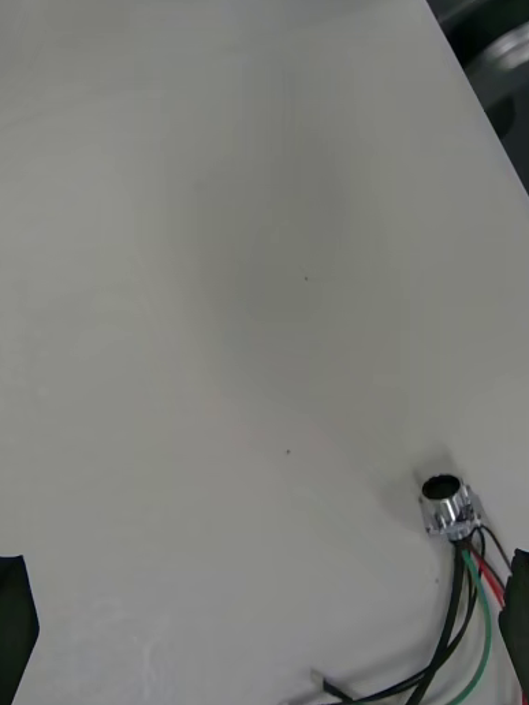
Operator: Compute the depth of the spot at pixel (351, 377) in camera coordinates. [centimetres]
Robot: About 33.8 cm.
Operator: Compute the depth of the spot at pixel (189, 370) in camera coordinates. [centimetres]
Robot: About 33.2 cm.
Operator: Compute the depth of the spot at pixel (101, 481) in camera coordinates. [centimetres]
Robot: About 31.9 cm.
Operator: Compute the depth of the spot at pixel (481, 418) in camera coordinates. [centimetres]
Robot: About 34.0 cm.
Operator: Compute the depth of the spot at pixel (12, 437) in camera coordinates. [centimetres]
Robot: About 32.0 cm.
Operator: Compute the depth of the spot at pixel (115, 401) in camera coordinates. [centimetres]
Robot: About 32.7 cm.
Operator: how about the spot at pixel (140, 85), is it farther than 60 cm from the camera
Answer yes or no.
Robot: No.
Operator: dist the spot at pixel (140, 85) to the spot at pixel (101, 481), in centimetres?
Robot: About 25.9 cm.
